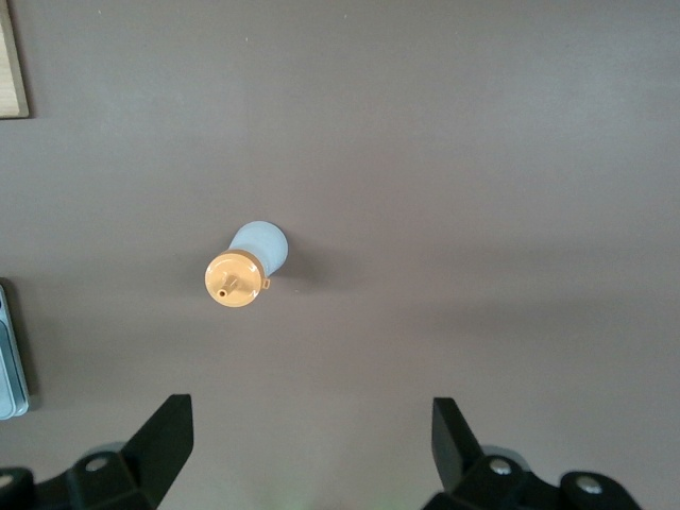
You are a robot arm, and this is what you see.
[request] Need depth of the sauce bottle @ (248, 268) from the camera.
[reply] 0.380 m from the camera.
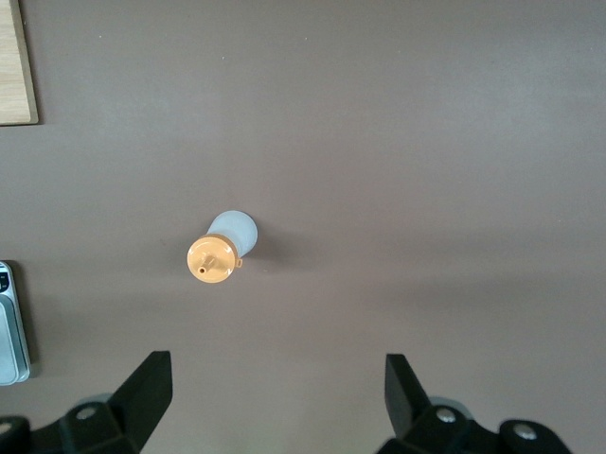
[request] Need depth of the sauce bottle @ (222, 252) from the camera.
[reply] 0.398 m from the camera.
